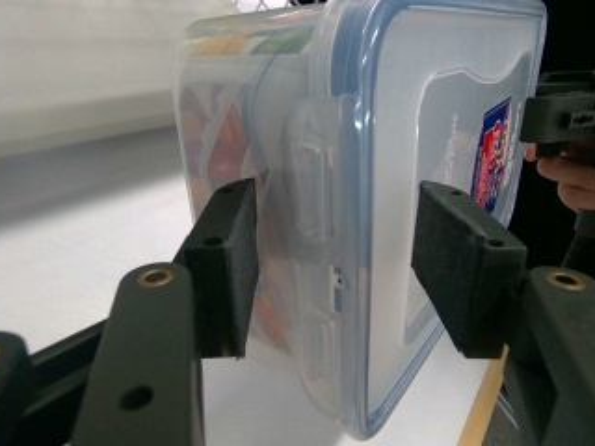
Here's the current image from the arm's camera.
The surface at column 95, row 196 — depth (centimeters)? Approximately 23.3 centimeters.
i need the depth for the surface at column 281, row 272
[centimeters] Approximately 12.4 centimeters.
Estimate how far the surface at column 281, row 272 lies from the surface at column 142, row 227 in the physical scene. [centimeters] Roughly 14.3 centimeters in a straight line.
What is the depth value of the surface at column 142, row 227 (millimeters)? Estimated at 238 millimeters.
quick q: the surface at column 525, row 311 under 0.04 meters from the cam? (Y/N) N
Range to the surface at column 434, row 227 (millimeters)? It's roughly 99 millimeters from the lens.
